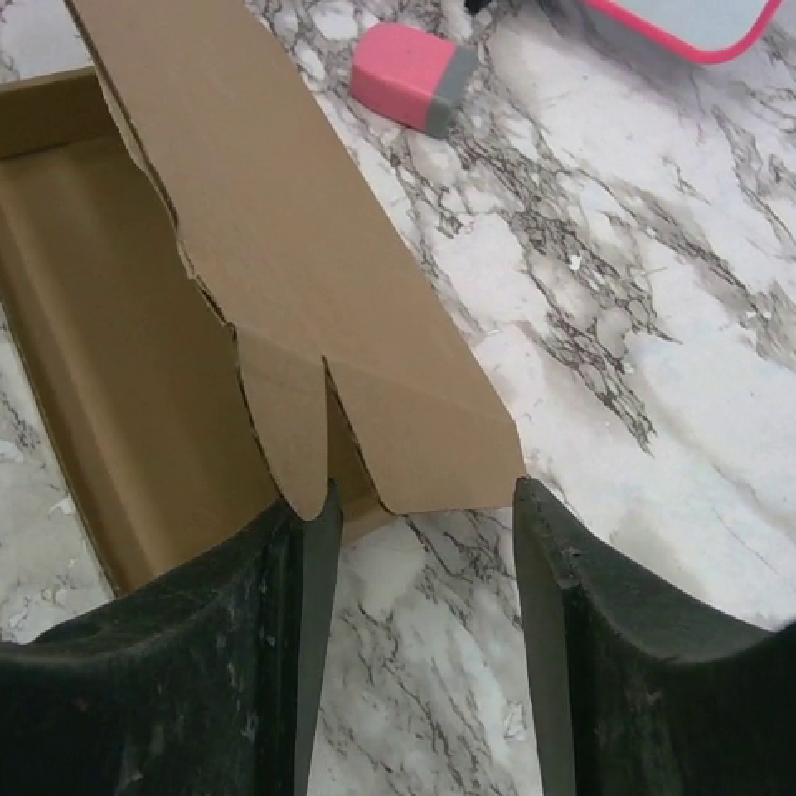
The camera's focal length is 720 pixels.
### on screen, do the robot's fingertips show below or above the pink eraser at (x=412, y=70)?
below

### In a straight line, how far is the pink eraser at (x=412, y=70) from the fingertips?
241 mm

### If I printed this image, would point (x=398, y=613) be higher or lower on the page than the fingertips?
lower

